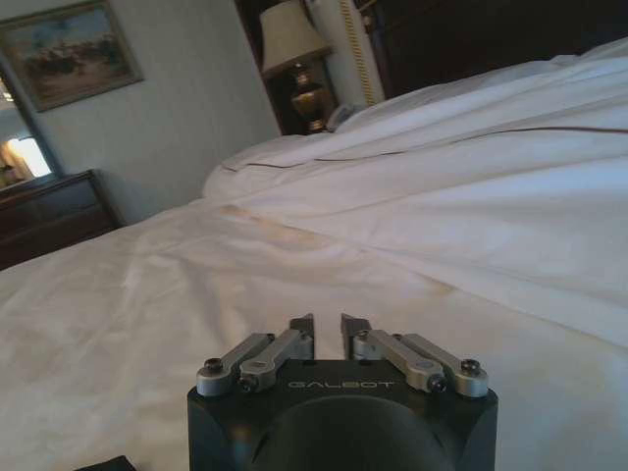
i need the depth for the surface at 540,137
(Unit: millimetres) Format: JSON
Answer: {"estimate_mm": 342}
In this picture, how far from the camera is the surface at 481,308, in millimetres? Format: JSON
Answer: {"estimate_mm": 306}
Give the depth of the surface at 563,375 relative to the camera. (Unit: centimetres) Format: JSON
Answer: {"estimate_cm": 22.4}
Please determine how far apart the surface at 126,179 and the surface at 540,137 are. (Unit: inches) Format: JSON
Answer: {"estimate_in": 121.1}
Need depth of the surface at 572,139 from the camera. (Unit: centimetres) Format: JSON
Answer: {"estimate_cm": 32.2}
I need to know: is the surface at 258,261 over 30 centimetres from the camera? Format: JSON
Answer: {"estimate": true}
